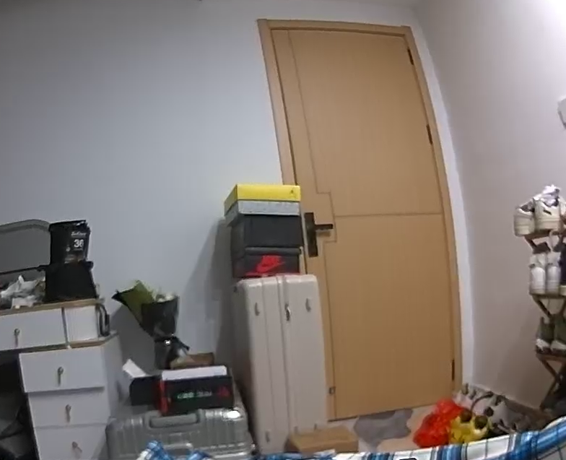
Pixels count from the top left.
Any idea how far the surface at x=181, y=422 is from the surface at x=198, y=230 (cm)? -> Roughly 97 cm.
Tell me the depth offset from the surface at x=181, y=422 to the surface at x=516, y=425. In cm, please. -> Roughly 25 cm.
Estimate depth: the surface at x=233, y=206. In cm, please. -> Roughly 177 cm.
farther from camera: the surface at x=390, y=157 or the surface at x=128, y=149? -> The surface at x=390, y=157.
So how far away from us is the surface at x=198, y=230 in this picture (cm)? -> Roughly 200 cm.
Estimate depth: the surface at x=248, y=95. In cm, please. -> Roughly 215 cm.
